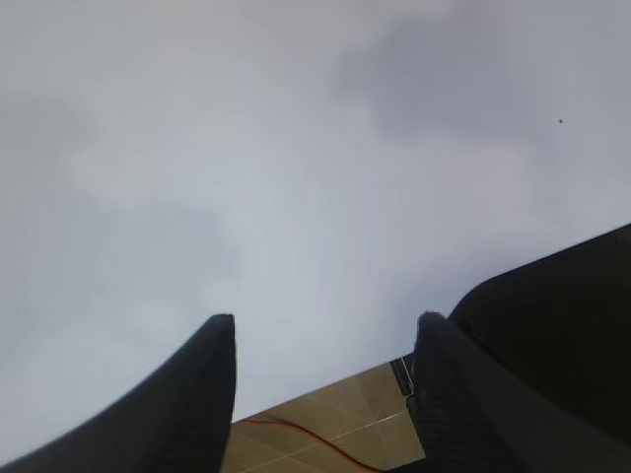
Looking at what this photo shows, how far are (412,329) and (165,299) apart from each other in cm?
15.4

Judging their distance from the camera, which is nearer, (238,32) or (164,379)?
(164,379)

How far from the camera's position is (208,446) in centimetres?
9.6

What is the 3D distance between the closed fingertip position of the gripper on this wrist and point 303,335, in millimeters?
183

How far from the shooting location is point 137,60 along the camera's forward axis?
0.299m

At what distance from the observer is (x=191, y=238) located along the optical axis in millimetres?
301

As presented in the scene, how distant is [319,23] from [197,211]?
0.135m

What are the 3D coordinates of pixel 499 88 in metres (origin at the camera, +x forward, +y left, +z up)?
(0.283, -0.106, 0.077)

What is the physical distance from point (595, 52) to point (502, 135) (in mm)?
68

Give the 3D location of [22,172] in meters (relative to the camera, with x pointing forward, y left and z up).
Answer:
(0.307, 0.184, 0.030)

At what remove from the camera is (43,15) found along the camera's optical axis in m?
0.302

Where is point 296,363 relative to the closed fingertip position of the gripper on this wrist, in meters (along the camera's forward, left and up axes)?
(0.179, 0.015, -0.056)

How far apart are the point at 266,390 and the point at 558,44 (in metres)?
0.267

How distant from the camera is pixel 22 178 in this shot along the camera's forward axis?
12.09 inches

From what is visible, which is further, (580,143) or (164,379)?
(580,143)

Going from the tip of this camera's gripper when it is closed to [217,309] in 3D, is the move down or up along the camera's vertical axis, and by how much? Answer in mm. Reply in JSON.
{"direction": "down", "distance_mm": 24}

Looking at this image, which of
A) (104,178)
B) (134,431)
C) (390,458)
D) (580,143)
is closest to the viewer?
(134,431)

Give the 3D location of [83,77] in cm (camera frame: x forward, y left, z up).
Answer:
(30.2, 14.4, 8.8)

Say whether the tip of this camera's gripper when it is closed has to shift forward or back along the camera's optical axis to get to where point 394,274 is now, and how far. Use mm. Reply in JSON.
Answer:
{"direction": "forward", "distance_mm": 173}

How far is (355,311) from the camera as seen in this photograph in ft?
0.971

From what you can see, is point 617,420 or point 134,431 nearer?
point 134,431

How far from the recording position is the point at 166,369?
0.091 metres

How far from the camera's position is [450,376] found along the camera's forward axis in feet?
0.307

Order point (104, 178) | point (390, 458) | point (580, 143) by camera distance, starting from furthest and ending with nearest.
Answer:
point (390, 458) → point (104, 178) → point (580, 143)

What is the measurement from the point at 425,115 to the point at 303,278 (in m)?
0.122

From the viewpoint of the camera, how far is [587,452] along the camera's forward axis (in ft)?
0.212

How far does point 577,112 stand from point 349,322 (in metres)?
0.180
